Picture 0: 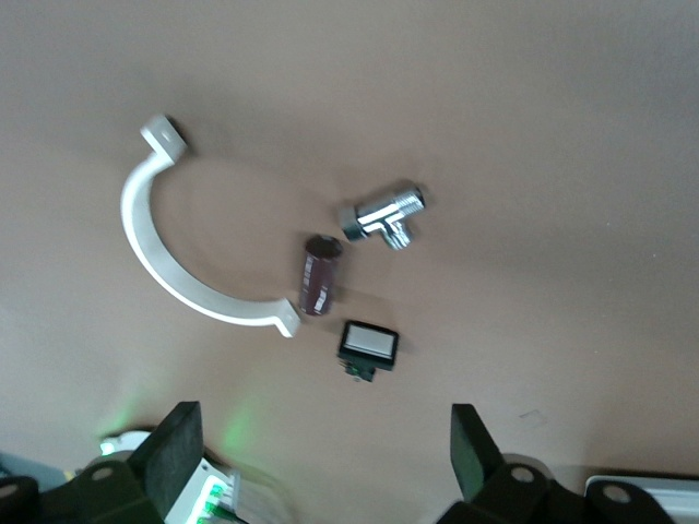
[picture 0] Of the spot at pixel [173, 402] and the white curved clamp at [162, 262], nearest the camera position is the white curved clamp at [162, 262].
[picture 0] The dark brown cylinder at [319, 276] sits 12.6 inches from the camera.
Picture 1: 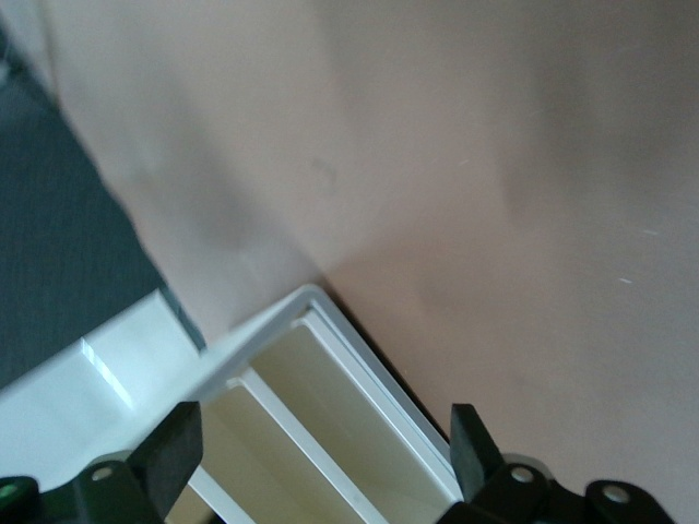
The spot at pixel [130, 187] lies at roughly 21.5 inches from the camera.
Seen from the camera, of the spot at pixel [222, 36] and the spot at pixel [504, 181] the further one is the spot at pixel [222, 36].
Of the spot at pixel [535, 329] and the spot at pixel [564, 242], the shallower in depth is the spot at pixel [564, 242].
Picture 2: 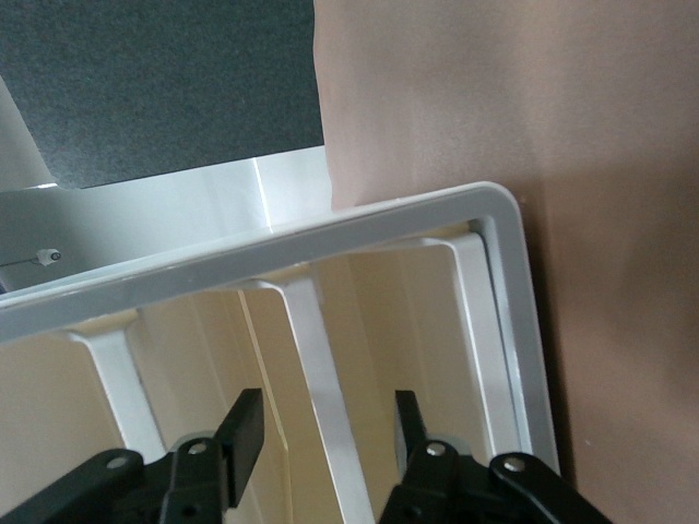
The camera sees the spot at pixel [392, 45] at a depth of 10.4 inches.
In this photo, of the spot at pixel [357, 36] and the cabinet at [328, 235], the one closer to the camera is the cabinet at [328, 235].
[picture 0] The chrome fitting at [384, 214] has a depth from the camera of 11.2 inches.
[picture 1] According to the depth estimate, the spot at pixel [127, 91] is 15.3 inches from the camera.
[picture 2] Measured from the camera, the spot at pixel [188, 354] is 7.6 inches away.
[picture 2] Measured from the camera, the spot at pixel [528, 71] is 5.8 inches away.
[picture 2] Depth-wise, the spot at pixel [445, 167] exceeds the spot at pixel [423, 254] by 2.0 inches.
